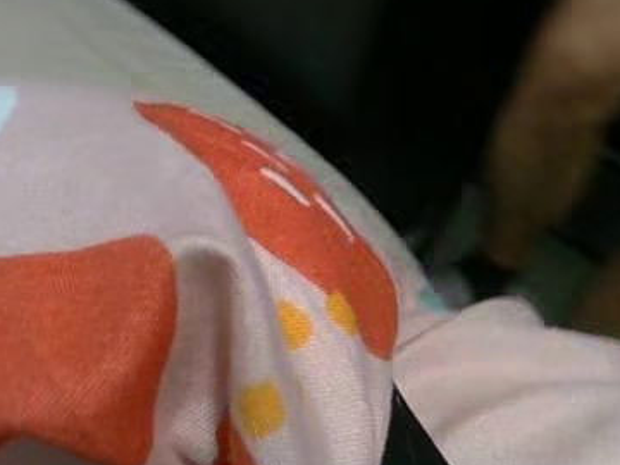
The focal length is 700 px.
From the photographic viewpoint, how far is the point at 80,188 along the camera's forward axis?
0.068 m

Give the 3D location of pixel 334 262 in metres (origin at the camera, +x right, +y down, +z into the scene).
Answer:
(0.003, 0.003, 0.076)

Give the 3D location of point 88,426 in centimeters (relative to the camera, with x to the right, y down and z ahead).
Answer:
(-1.8, 1.6, 5.6)

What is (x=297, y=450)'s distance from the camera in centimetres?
6.0

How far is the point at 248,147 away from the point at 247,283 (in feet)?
0.093

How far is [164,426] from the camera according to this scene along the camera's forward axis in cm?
6.1

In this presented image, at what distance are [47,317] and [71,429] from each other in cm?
1.0

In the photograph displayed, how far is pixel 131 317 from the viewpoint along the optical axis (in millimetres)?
59

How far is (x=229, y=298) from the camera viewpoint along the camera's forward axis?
62 mm

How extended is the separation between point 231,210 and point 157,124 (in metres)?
0.018

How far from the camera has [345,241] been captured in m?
0.084

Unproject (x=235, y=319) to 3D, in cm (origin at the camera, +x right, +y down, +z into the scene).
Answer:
(-0.7, 0.8, 6.1)

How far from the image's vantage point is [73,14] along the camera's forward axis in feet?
2.703

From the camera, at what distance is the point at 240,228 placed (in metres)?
0.068

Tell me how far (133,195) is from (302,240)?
1.8cm

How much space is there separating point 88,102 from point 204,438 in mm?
42

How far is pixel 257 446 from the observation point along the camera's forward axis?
59 millimetres

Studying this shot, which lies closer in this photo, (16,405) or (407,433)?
(16,405)
